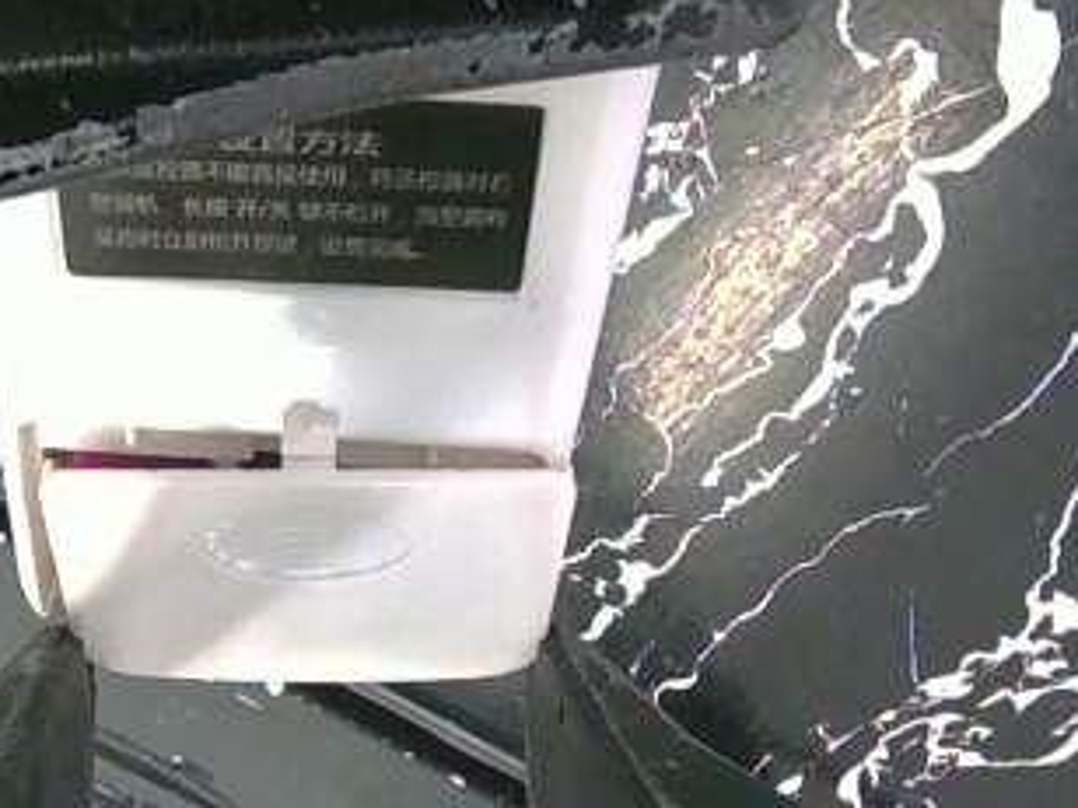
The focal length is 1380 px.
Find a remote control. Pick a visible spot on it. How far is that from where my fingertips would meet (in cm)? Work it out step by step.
Where the fingertips would meet: pixel (322, 666), depth: about 14.9 cm
Remote control: pixel (306, 299), depth: about 11.2 cm
Ahead = object depth - fingertip depth = 11.2 - 14.9 = -3.7 cm
Right of the fingertips: about -0.1 cm
Down from the fingertips: about -3.5 cm
Distance = sqrt(ahead^2 + right^2 + down^2) = sqrt((-3.7)^2 + (-0.1)^2 + (-3.5)^2) = 5.1 cm
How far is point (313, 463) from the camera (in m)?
0.125
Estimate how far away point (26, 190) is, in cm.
8.3
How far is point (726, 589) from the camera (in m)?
0.333
